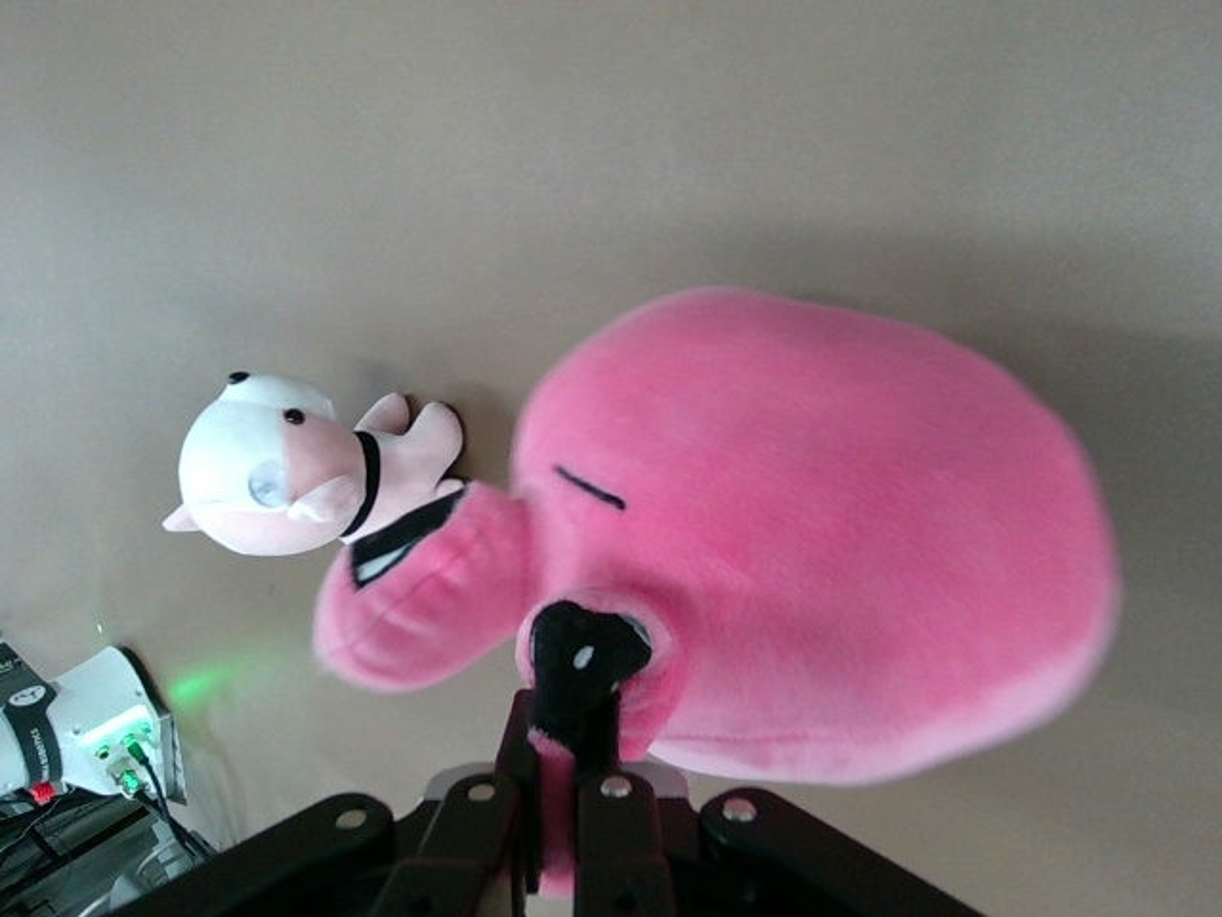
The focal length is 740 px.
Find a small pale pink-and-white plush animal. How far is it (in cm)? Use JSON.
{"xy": [277, 478], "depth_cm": 41.8}
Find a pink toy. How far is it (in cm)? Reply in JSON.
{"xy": [795, 524], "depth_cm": 19.2}
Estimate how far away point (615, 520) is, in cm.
18.9
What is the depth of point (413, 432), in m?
0.509
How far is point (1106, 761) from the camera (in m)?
0.340
